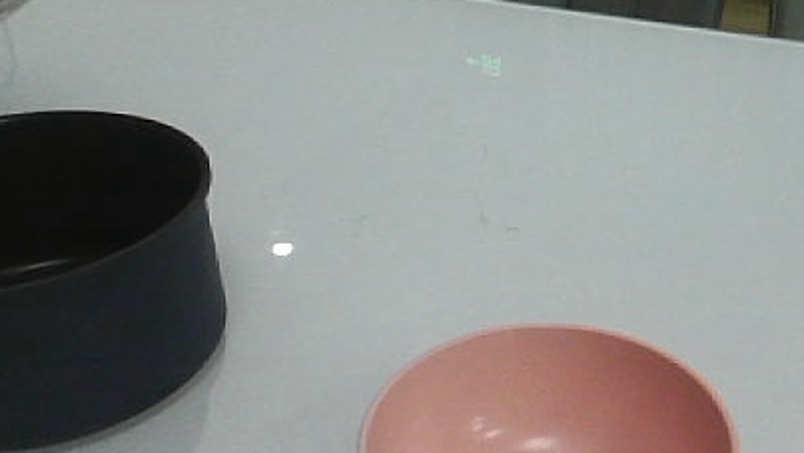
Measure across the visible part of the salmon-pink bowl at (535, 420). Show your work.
Physical span ≈ 13.4 cm
Edge pixels: (360, 450), (737, 450)
Span in the image = 737 - 360 = 377 px
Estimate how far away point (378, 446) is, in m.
0.353
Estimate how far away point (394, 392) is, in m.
0.371
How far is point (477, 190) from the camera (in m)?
0.619
